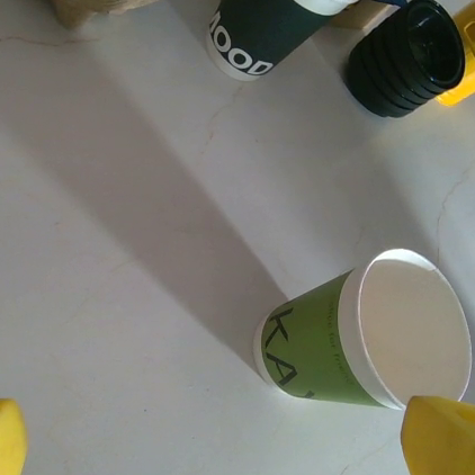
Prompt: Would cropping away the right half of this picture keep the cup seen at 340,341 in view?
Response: no

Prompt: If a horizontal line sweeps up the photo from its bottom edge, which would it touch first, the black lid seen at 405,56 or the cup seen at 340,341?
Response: the cup

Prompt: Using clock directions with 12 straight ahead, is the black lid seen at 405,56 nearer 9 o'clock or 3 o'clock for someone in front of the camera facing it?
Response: 9 o'clock

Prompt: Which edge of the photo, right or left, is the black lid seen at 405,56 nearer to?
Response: right

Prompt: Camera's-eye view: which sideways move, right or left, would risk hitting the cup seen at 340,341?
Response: right

